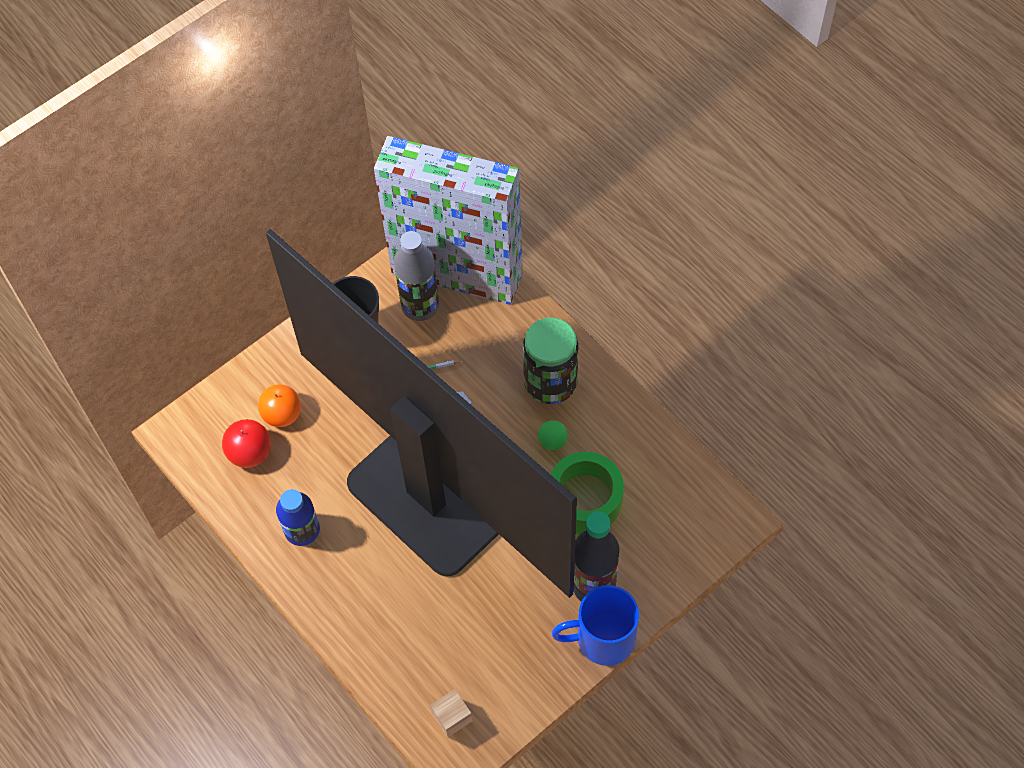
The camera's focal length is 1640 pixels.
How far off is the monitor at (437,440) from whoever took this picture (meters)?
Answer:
2.13
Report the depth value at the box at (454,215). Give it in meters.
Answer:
2.29
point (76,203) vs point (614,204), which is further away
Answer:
point (614,204)
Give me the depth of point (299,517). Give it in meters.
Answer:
2.23
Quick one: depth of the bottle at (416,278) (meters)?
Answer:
2.35
